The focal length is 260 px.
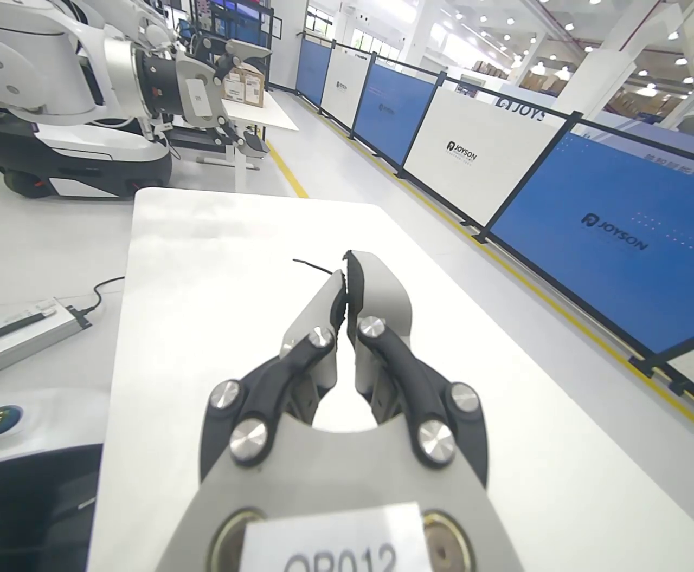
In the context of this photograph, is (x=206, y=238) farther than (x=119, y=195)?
No

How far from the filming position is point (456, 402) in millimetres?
70

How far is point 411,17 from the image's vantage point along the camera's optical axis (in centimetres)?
448.6

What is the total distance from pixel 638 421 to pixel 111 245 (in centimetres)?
279.9

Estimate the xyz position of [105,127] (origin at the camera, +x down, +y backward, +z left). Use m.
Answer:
(-0.762, -1.254, 1.278)

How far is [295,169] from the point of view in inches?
89.10

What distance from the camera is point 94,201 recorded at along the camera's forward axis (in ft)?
4.210

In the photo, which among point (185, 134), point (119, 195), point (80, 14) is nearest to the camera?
point (80, 14)

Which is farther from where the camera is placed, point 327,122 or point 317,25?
point 317,25

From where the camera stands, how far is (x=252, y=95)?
4.493 ft

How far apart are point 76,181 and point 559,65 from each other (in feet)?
21.548

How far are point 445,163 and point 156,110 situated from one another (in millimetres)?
2765

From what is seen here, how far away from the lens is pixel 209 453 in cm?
6.1

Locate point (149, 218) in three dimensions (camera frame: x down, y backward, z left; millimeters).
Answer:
(-94, -407, 339)

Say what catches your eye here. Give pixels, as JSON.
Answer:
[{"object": "zip tie", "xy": [312, 265]}, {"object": "black cable", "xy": [96, 292]}]

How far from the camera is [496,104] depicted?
86.65 inches

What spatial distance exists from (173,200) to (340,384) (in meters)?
0.455

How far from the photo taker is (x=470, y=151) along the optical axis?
7.715ft
